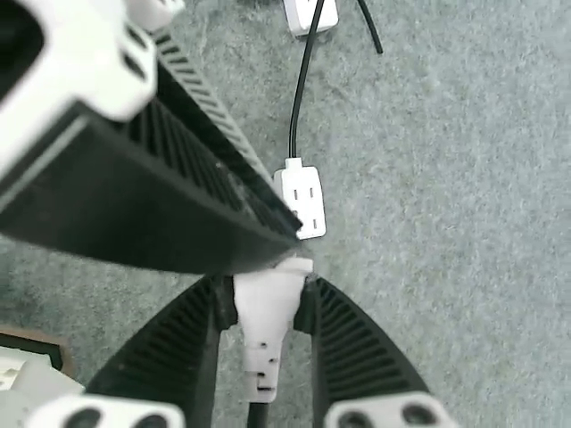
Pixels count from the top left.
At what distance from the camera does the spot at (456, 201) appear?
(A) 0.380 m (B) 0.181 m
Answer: A
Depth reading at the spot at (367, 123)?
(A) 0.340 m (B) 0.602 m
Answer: A
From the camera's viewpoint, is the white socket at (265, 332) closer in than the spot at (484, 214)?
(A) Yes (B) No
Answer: A
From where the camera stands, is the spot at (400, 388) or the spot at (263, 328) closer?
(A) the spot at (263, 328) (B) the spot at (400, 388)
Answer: B
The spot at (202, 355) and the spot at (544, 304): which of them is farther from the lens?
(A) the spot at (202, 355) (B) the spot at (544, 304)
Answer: B
